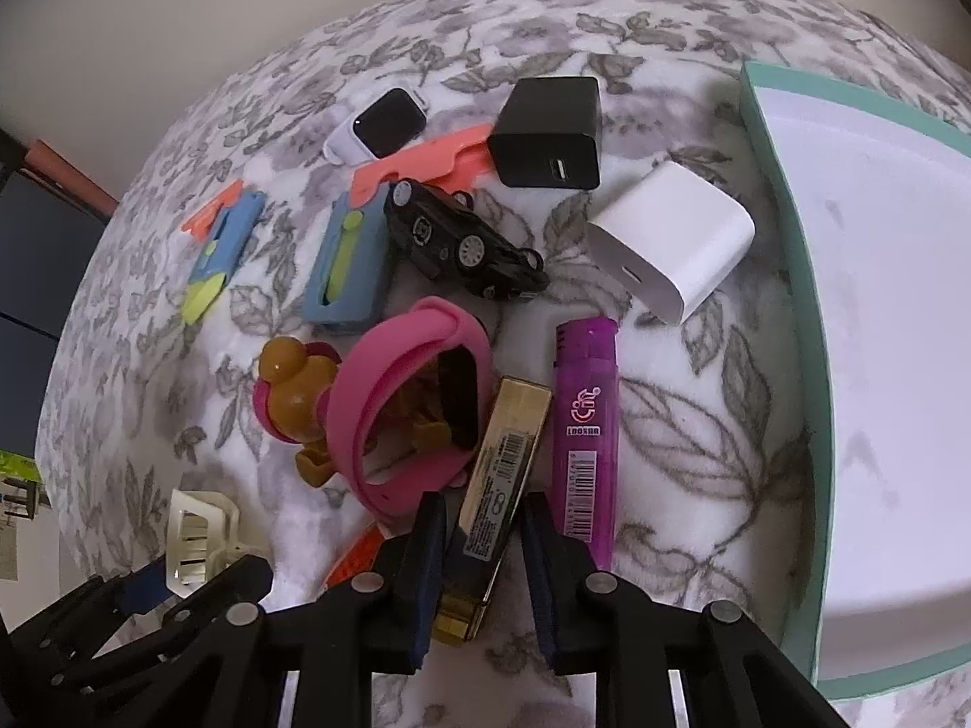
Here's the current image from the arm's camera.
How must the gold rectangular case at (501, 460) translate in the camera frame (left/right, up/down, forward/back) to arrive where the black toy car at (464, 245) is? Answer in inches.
left: 0.4 in, up: 2.5 in, forward: 0.3 in
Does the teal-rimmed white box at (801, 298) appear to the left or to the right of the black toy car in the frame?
right
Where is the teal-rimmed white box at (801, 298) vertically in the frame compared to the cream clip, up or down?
up
